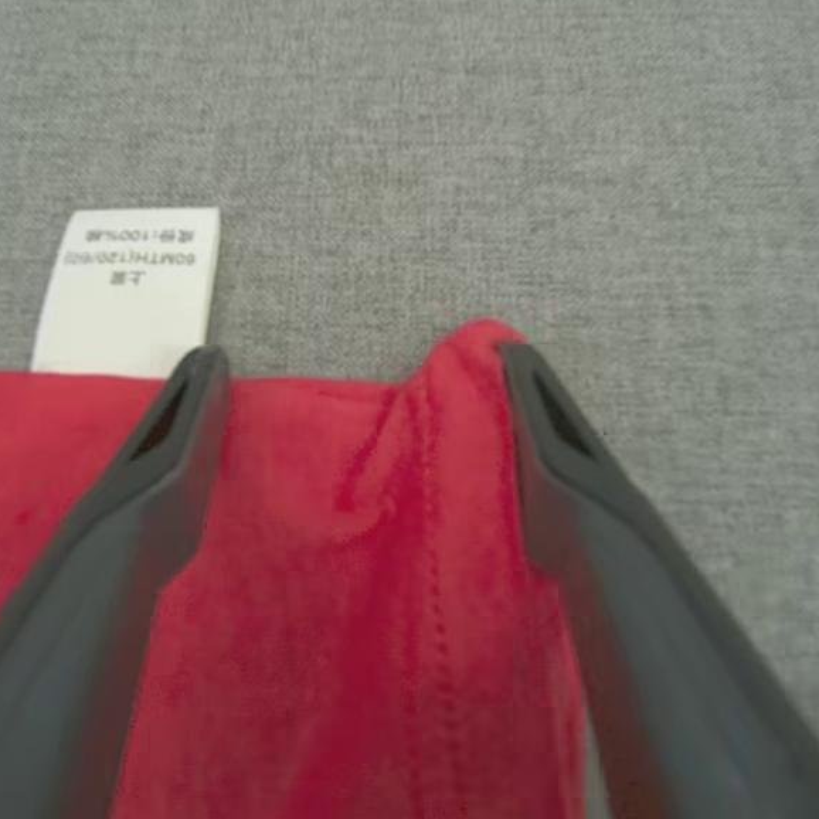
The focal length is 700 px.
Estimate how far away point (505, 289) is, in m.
0.12
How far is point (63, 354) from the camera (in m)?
0.11
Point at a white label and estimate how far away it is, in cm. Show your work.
Pixel: (126, 305)
Opposite edges: (48, 286), (211, 294)
Size in pixels = sqrt((211 - 48)**2 + (294 - 286)**2) = 163 px
Real size ~ 2.8 cm
Distance from the camera = focal length * real size / size in pixels = 700 * 2.8 / 163 = 12.0 cm
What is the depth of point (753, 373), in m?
0.11
